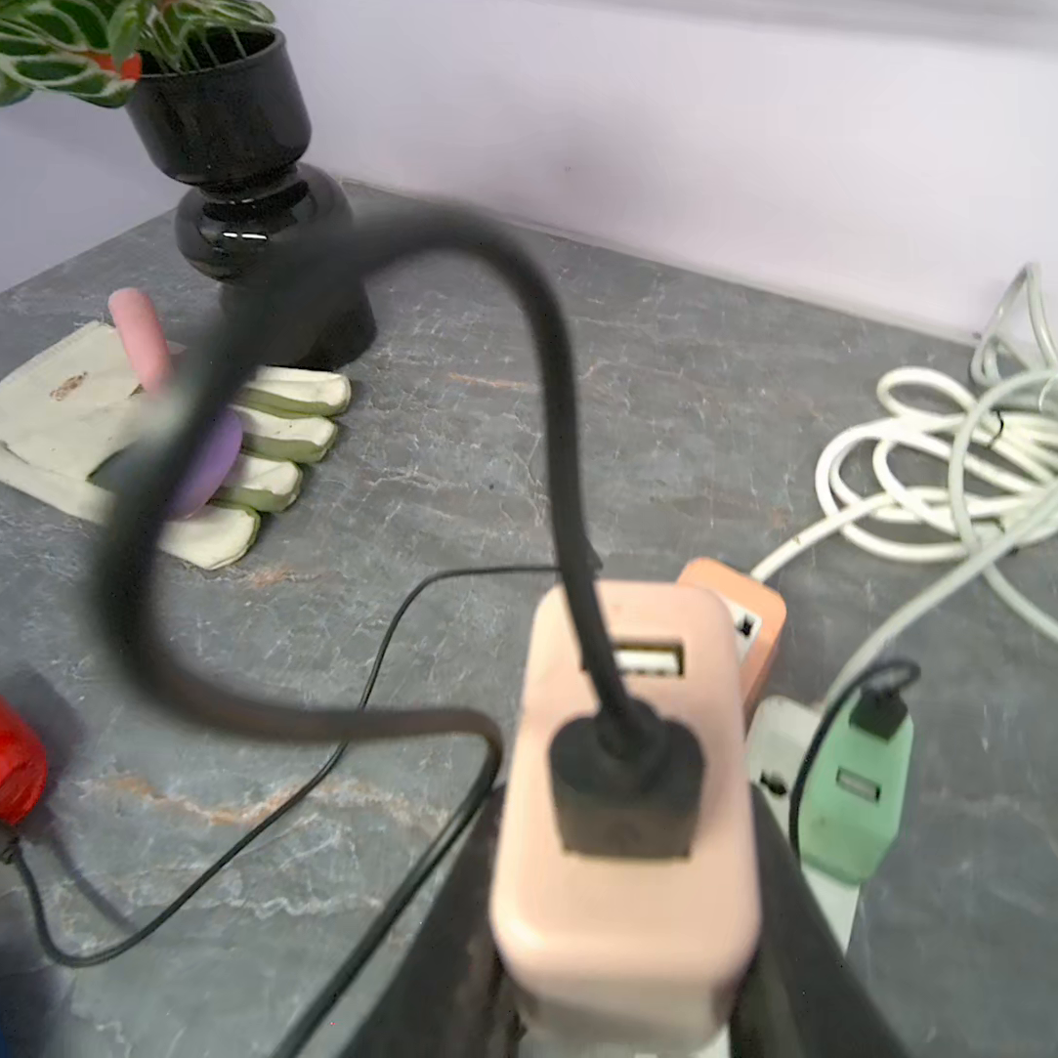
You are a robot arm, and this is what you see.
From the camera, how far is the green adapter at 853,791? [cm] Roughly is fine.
19 centimeters.
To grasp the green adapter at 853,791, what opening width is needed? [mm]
26 millimeters.
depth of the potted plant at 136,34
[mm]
274 millimeters.
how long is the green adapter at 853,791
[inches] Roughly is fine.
2 inches.
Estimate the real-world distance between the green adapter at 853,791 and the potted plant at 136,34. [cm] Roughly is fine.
38 centimeters.
